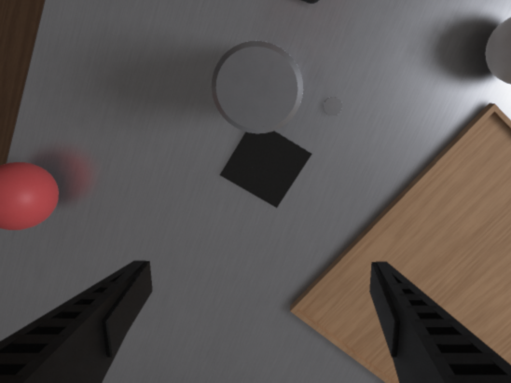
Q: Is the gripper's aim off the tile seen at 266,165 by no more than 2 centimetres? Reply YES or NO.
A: NO
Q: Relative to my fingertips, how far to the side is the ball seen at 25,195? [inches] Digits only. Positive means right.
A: -9.3
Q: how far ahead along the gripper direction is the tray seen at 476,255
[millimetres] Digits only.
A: 280
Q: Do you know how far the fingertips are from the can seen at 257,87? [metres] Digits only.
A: 0.167
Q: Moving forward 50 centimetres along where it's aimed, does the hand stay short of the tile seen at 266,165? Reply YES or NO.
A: NO
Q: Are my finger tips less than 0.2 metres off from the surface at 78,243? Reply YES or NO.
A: NO
